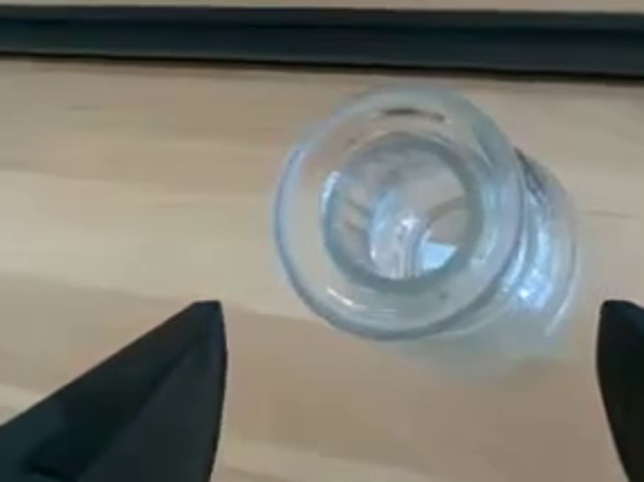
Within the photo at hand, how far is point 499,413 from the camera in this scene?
264 millimetres

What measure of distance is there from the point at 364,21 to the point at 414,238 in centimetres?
16.3

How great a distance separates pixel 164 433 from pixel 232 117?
0.249m

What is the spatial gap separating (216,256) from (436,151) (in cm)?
17.6

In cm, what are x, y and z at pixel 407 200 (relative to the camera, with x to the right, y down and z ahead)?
(1.8, -0.8, 15.1)

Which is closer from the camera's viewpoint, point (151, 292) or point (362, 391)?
point (362, 391)

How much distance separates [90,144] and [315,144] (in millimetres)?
210

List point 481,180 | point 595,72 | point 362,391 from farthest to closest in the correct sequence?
point 362,391 → point 595,72 → point 481,180

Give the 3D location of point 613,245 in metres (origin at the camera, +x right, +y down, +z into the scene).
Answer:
(0.104, 0.002, 0.257)

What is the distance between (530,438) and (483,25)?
15.2cm

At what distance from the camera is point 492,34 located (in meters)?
0.270

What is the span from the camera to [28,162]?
346 mm

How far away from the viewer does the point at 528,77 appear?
10.73 inches

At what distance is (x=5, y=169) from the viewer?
350 millimetres

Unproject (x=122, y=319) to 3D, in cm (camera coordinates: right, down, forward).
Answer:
(-8.5, 3.3, 31.9)

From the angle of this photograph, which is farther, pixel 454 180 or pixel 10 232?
pixel 10 232

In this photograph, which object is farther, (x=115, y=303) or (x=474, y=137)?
(x=115, y=303)

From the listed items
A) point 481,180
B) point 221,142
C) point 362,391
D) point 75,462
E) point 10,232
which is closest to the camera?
point 75,462

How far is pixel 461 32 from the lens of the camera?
0.274 m

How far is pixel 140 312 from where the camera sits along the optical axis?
1.039ft

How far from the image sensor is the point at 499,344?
26.6 centimetres

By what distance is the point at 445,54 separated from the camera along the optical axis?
276 millimetres

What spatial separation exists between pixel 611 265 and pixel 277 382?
0.441 feet
